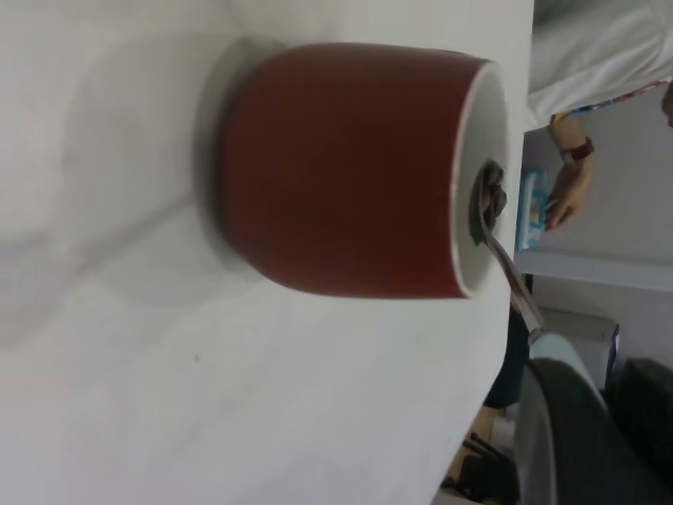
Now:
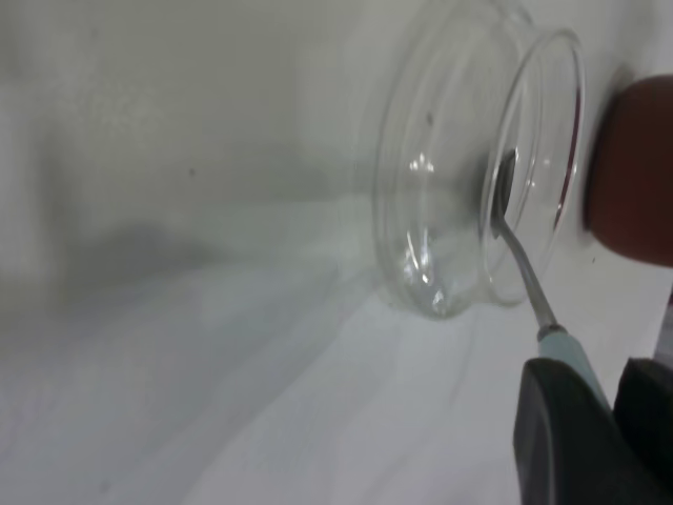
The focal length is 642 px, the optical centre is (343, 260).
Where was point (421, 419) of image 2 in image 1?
out of view
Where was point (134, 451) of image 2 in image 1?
out of view
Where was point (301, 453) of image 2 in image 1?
out of view
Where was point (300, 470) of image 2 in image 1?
out of view
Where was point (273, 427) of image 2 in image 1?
out of view
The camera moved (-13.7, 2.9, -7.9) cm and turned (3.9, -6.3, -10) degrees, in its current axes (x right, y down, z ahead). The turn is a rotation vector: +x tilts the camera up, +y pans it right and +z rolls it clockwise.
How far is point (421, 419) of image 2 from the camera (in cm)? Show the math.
In image 1: out of view, so can't triangulate
Estimated depth ~ 20.8 cm
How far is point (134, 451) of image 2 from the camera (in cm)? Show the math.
In image 1: out of view, so can't triangulate
Estimated depth ~ 10.8 cm
